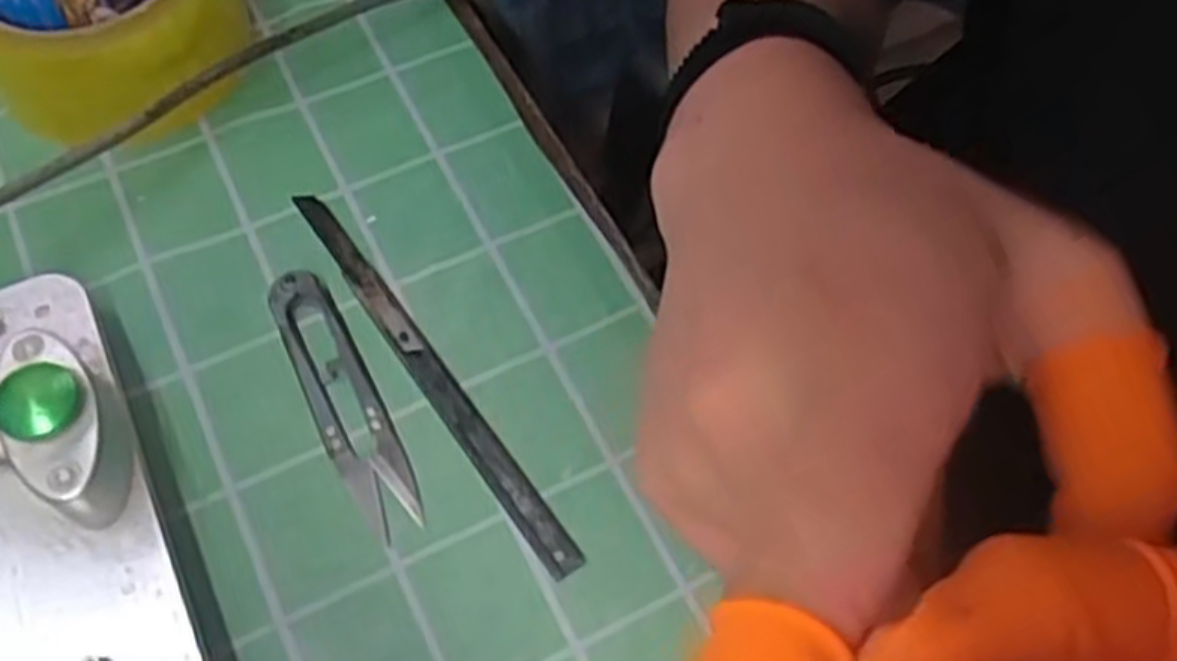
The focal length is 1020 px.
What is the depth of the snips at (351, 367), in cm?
34.3
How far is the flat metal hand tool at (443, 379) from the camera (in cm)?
34.9
